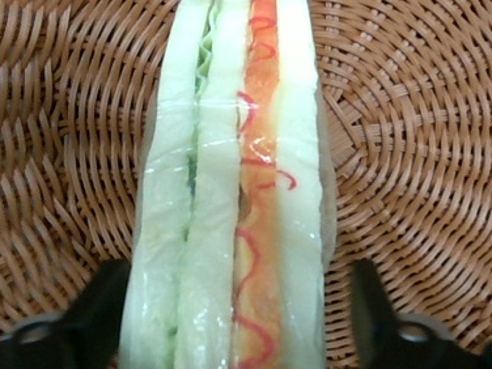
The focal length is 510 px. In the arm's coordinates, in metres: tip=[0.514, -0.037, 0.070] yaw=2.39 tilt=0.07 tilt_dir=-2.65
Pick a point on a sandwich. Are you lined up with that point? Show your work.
Sandwich: pixel (230, 216)
Spot straight below the gripper: (243, 279)
Error right in the image ~ -0.001 m
Error up in the image ~ 0.029 m
Image right, in the arm's axes = (cos(yaw), sin(yaw)) = (cos(2.39), sin(2.39)) = (-0.731, 0.683)
Image up, in the arm's axes = (-sin(yaw), cos(yaw)) = (-0.683, -0.731)
Move = error right * image right + error up * image up = -0.001 * (-0.731, 0.683) + 0.029 * (-0.683, -0.731) = (-0.019, -0.022) m
New position = tip + move = (0.514, -0.037) + (-0.019, -0.022) = (0.495, -0.059) m
Length of the move = sqrt((-0.019)**2 + (-0.022)**2) = 0.029 m
Lined up (within 0.02 m)? 0.029 >= 0.02, so no
